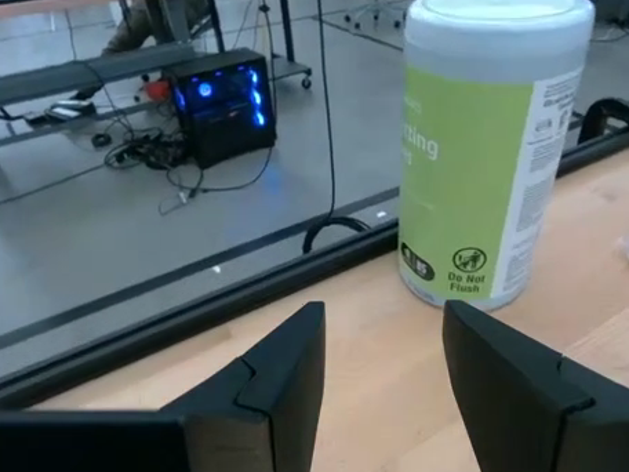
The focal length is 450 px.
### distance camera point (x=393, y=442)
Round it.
0.3m

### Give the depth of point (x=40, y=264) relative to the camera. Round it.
2.0m

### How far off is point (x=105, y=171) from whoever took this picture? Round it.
2.6m

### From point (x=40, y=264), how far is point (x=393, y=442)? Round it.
2.1m

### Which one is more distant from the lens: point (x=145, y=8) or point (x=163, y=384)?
point (x=145, y=8)

